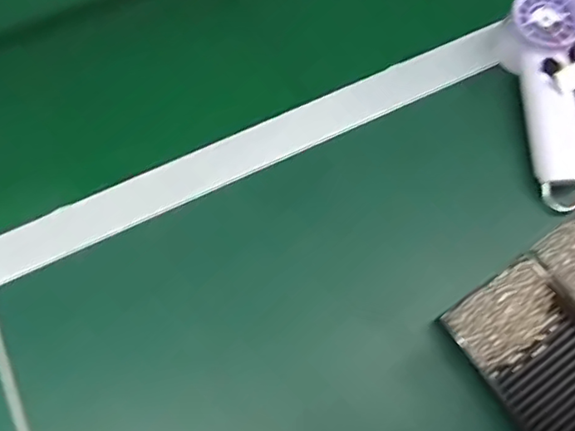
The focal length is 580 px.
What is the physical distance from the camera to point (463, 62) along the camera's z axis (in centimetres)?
53.1

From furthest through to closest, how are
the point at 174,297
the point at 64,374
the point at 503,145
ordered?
the point at 174,297 → the point at 64,374 → the point at 503,145

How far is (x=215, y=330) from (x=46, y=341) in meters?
0.203

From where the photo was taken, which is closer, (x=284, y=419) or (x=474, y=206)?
(x=474, y=206)

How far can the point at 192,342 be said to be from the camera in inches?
30.75

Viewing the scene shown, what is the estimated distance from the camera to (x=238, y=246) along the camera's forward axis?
0.799 meters

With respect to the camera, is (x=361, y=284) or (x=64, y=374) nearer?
(x=64, y=374)

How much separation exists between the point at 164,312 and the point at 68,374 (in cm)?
13.1

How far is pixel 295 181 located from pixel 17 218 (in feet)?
1.156

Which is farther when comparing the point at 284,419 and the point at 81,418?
the point at 284,419

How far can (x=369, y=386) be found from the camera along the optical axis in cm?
77.7

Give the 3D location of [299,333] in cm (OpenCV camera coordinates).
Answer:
(1.8, 15.9, 79.8)

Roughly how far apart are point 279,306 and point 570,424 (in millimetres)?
456

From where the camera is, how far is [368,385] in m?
0.778

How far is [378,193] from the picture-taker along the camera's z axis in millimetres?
749

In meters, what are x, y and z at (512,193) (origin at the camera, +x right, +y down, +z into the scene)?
(0.262, -0.026, 0.661)

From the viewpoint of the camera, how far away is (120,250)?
30.22 inches

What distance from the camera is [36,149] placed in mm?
766

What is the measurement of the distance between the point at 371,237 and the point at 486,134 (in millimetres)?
208

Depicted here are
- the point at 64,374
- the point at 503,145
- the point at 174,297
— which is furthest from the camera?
the point at 174,297

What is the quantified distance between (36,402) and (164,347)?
0.506ft

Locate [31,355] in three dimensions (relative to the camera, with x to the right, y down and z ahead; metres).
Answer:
(-0.289, 0.158, 0.695)

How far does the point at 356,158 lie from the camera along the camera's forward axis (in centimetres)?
74.3
